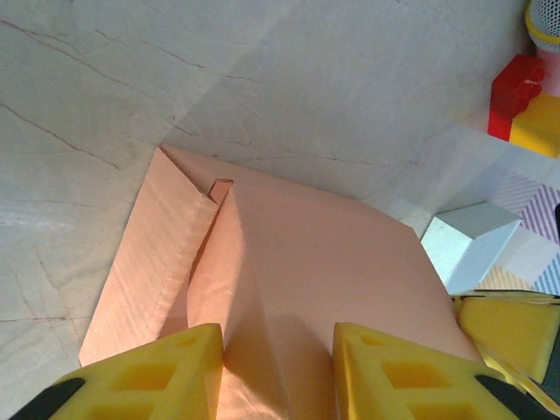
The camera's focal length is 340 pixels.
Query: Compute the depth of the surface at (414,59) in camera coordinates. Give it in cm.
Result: approx. 18.9 cm
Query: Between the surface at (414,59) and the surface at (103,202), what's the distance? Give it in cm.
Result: approx. 17.4 cm
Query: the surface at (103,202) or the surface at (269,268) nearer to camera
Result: the surface at (269,268)
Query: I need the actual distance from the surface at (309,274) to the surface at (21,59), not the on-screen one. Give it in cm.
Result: approx. 9.8 cm
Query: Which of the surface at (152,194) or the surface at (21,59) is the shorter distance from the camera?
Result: the surface at (21,59)
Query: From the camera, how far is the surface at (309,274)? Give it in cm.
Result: approx. 10.6 cm
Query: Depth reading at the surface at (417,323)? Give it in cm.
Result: approx. 13.8 cm
